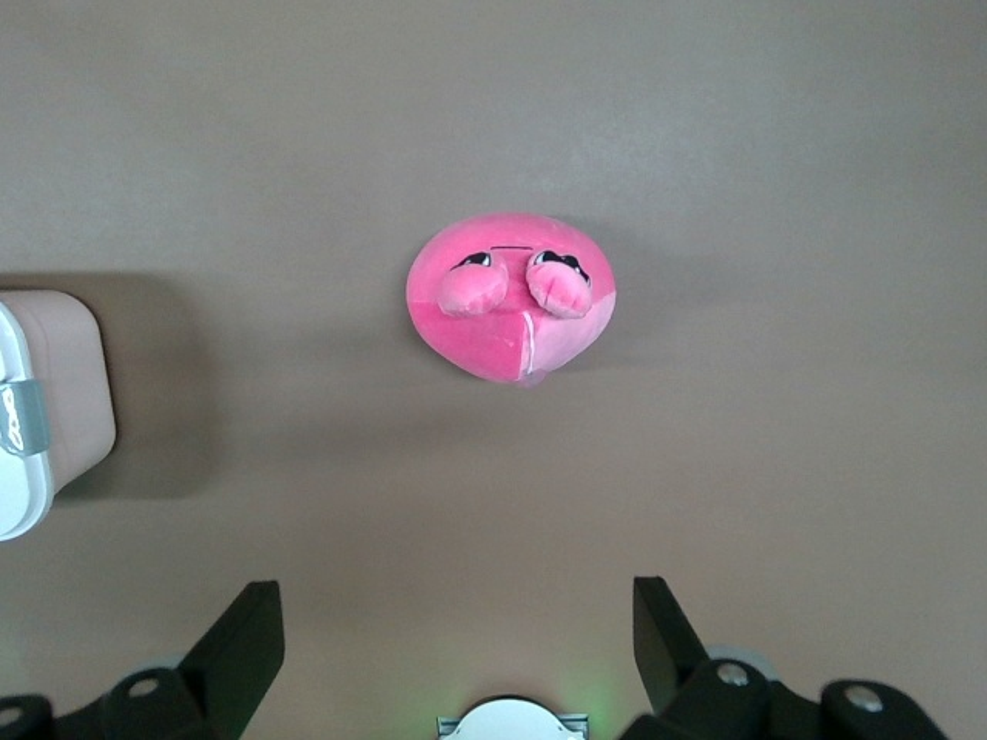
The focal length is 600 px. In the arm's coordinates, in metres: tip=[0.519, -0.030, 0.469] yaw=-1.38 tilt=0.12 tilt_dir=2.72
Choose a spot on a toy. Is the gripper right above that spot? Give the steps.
Toy: at (512, 292)
Where the gripper would land: (508, 356)
Gap right in the image ≈ 0.005 m
Gap up in the image ≈ 0.055 m
Image right, in the arm's axes = (cos(yaw), sin(yaw)) = (cos(-1.38), sin(-1.38)) = (0.190, -0.982)
Image up, in the arm's axes = (-sin(yaw), cos(yaw)) = (0.982, 0.190)
Move = gap right × image right + gap up × image up = 0.005 × (0.190, -0.982) + 0.055 × (0.982, 0.190) = (0.055, 0.006) m
Target = tip + move = (0.519, -0.030) + (0.055, 0.006) = (0.574, -0.024) m
Distance to move = √(0.055² + 0.006²) = 0.055 m
Lined up (within 0.02 m)? 0.055 ≥ 0.02, so no
